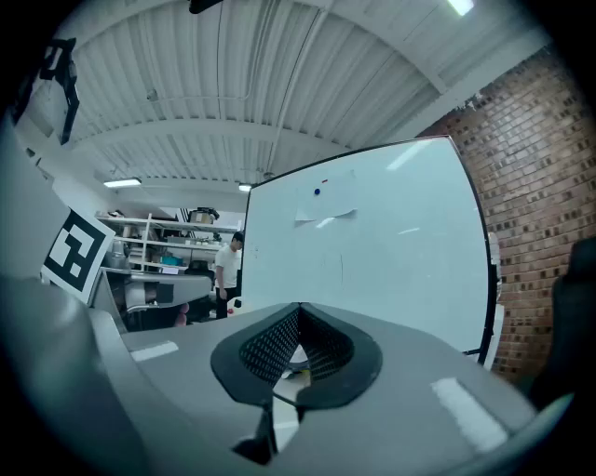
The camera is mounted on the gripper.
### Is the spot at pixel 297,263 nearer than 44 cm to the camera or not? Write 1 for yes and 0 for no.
0

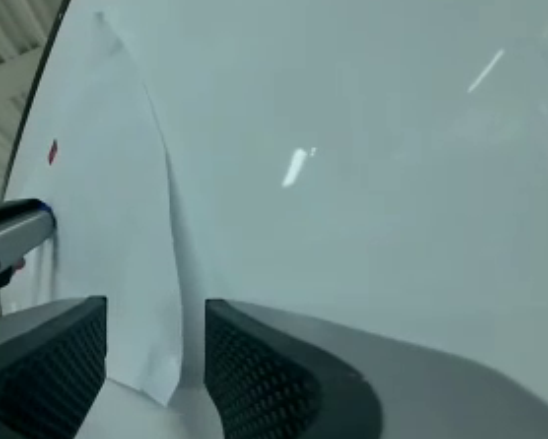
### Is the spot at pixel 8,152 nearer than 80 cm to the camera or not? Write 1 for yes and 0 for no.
0

